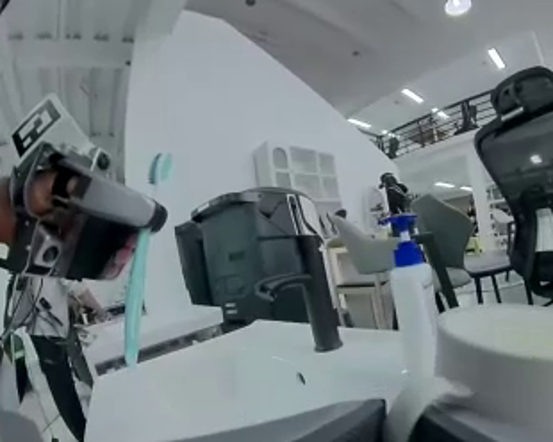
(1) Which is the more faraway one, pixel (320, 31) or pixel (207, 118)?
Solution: pixel (320, 31)
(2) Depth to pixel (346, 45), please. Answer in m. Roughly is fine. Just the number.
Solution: 6.0
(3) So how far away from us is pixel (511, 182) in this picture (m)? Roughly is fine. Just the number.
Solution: 0.8
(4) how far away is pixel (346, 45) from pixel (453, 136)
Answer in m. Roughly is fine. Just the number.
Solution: 3.3
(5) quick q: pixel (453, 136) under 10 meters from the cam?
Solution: yes
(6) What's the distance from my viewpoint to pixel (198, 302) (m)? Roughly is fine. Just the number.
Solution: 1.9
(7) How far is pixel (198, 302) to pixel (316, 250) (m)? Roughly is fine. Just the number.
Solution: 1.7
